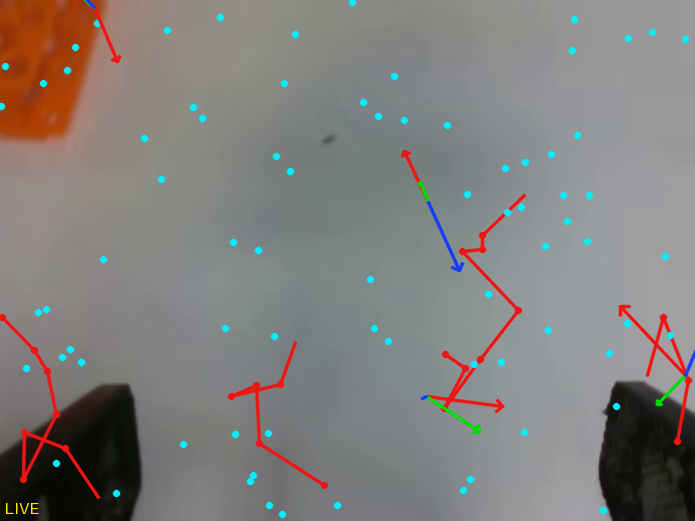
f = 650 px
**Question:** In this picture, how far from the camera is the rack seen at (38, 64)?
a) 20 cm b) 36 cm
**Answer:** b

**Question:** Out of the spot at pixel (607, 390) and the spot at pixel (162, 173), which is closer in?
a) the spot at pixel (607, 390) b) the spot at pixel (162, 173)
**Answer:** a

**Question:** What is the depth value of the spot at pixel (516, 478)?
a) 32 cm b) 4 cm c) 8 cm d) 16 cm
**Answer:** a

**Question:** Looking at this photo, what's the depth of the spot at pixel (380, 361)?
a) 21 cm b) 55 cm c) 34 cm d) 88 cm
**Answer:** c

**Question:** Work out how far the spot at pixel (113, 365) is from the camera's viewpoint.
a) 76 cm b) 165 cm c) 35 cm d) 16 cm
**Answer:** c

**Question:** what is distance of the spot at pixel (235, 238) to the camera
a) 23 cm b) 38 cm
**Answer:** b

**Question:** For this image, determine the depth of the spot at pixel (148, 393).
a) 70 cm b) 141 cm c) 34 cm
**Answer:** c

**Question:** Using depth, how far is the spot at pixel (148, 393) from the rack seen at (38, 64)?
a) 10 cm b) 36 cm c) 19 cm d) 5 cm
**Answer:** c

